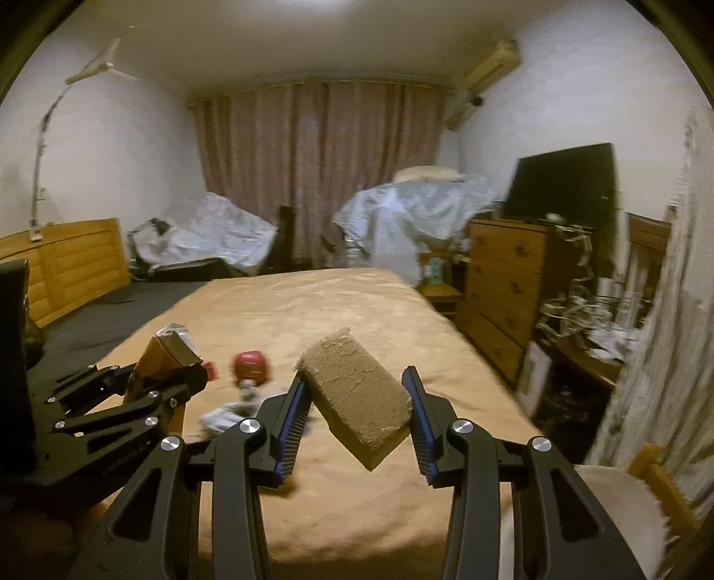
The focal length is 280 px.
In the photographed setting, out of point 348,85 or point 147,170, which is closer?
point 147,170

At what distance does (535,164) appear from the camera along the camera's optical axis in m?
1.349

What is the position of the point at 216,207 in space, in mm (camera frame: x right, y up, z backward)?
(-1333, 894, -2234)

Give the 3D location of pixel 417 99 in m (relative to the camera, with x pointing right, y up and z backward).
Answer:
(0.659, 2.217, -2.343)

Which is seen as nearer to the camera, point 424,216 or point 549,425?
point 549,425

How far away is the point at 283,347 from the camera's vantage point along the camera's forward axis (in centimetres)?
69.4

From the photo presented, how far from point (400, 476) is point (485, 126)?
8.798 ft

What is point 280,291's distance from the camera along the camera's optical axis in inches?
48.13

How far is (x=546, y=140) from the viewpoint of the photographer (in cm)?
121.8

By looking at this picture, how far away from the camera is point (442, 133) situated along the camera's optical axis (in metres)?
2.503

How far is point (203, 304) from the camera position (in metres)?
1.090

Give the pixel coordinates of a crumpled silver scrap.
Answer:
(223, 417)

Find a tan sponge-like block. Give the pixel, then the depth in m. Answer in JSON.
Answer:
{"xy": [357, 393], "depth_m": 0.106}

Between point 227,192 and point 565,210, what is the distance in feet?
9.516

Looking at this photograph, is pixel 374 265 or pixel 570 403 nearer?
pixel 570 403

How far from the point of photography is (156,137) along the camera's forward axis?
168.7 cm

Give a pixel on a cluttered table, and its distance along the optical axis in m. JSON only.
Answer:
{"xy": [589, 339], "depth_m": 0.747}

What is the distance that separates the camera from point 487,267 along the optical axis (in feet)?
5.036

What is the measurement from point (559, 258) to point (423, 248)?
1.209 meters

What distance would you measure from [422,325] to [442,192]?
1.712 meters
